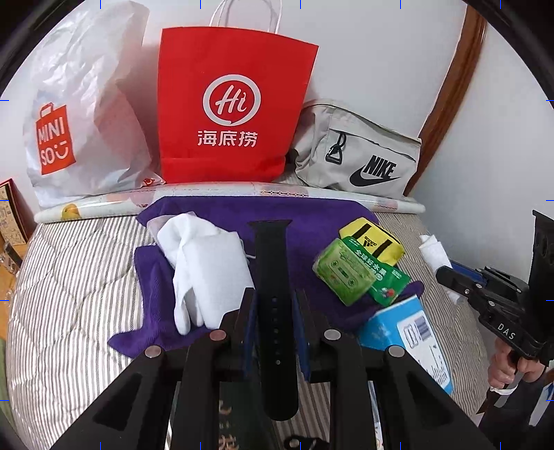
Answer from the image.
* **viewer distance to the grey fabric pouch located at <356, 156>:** 366 mm
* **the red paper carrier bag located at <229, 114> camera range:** 275 mm
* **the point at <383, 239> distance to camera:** 301 mm
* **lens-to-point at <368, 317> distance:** 221 mm
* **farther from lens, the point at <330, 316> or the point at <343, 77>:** The point at <343, 77>
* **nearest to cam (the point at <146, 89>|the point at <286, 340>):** The point at <286, 340>
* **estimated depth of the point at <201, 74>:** 215 mm
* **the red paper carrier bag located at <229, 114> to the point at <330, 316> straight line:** 314 mm
